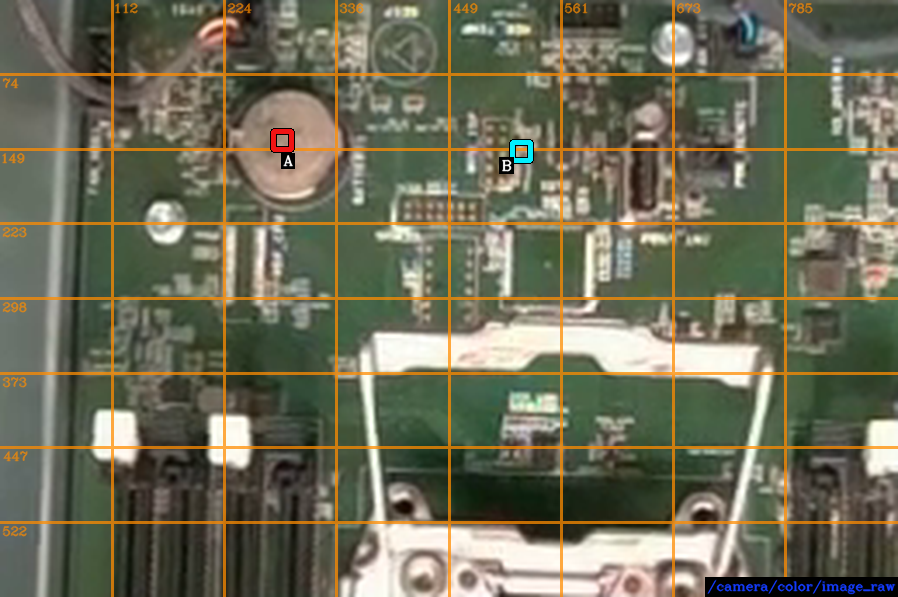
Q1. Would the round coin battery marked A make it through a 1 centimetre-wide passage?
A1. Nope

